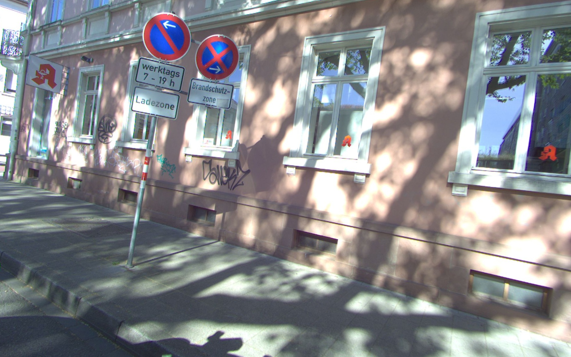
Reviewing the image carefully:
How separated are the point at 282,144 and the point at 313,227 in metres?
1.49

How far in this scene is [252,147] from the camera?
5592 millimetres

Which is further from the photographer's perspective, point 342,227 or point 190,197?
point 190,197

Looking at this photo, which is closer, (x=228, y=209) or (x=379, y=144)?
(x=379, y=144)

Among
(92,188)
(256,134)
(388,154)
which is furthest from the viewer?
(92,188)

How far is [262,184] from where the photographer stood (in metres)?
5.41

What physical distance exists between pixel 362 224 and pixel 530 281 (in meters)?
1.97

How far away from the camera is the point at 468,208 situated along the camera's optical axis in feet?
12.6

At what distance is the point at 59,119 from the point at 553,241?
11898mm

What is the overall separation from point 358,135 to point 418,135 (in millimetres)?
1208

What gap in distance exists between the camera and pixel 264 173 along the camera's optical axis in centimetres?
543

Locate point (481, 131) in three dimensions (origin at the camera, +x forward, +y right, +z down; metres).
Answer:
(3.96, 2.54, -0.58)

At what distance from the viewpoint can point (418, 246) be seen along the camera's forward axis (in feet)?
13.1

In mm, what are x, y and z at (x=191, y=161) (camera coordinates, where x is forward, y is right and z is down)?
(6374, -1968, -350)

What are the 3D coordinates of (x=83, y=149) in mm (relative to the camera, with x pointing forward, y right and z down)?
(8584, -5709, -779)

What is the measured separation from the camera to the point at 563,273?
327cm

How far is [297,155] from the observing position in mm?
5123

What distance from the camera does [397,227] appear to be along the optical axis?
13.6 feet

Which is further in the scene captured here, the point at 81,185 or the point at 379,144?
the point at 81,185

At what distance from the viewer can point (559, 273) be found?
10.8ft

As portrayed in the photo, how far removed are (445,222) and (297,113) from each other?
2.75 metres

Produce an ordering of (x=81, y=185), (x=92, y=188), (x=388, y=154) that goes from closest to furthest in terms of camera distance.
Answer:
1. (x=388, y=154)
2. (x=92, y=188)
3. (x=81, y=185)

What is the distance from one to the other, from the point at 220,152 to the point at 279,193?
4.99 ft
